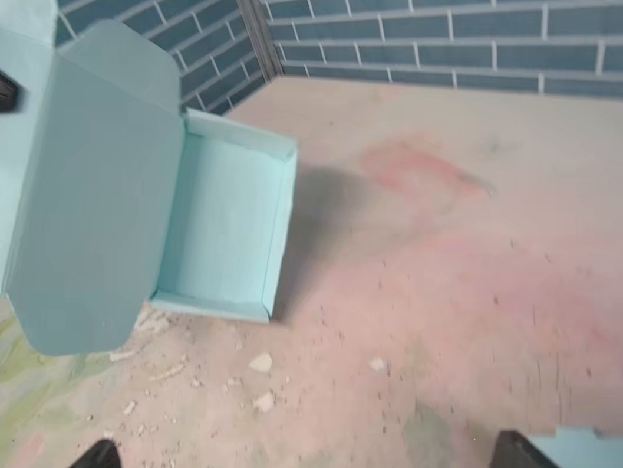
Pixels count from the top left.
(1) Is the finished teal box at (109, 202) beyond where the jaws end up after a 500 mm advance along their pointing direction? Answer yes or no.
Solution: no
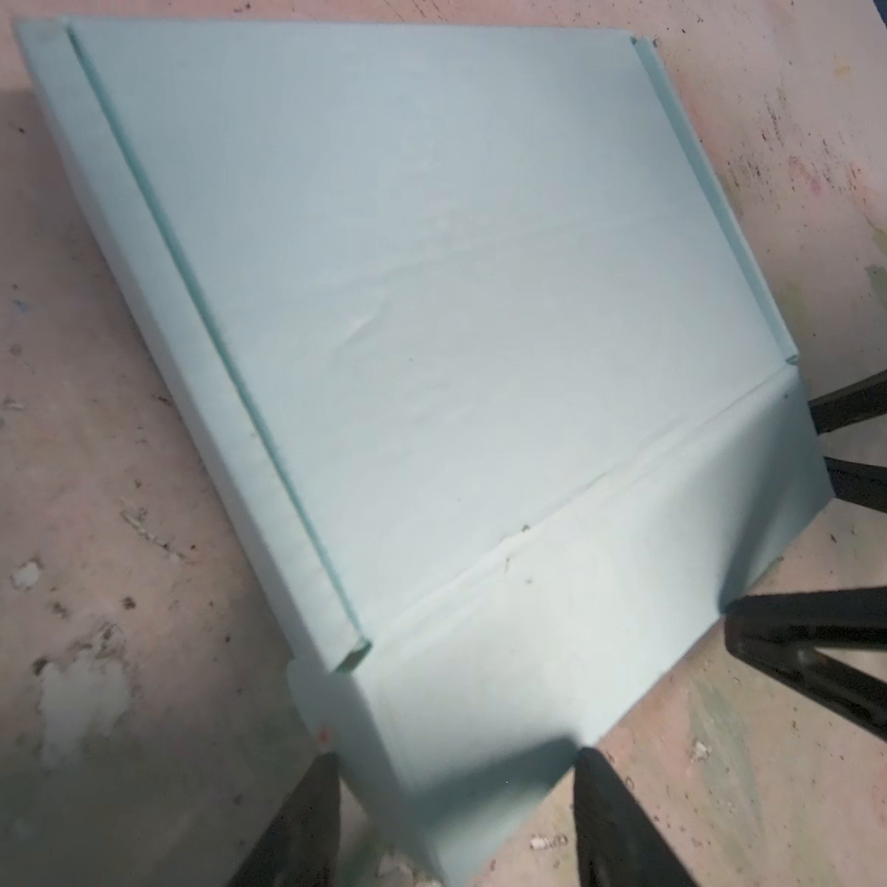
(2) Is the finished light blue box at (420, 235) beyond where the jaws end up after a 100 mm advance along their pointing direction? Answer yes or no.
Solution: no
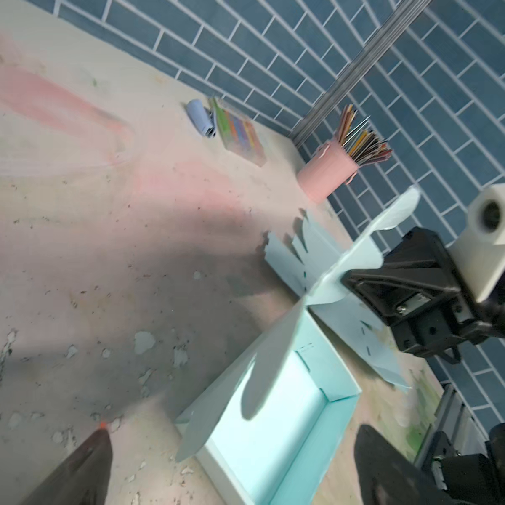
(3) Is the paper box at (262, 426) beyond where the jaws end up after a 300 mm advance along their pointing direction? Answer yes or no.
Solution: no
